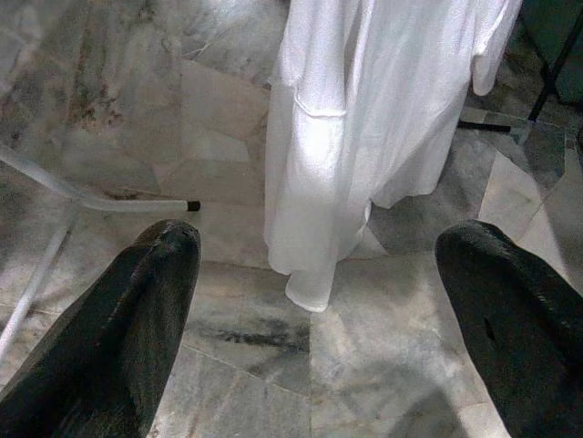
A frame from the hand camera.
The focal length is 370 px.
Find the depth of the surface at <383, 221>. A rough figure will do.
=> 86 cm
Please compare the surface at <131, 285> and the surface at <95, 30> and say which is nearer to the camera.
=> the surface at <131, 285>
How far back from the lens is the surface at <192, 79>? A rough figure will do.
=> 104 cm
Quick one: depth of the surface at <11, 357>? A rough figure will do.
=> 68 cm
Is it more than 50 cm from the camera to the surface at <427, 283>?
=> yes
I'd like the distance from the camera to the surface at <464, 182>. A rough figure will do.
=> 91 cm
How far are the surface at <192, 79> and the surface at <427, 283> from each other? A rough figure will do.
=> 82 cm
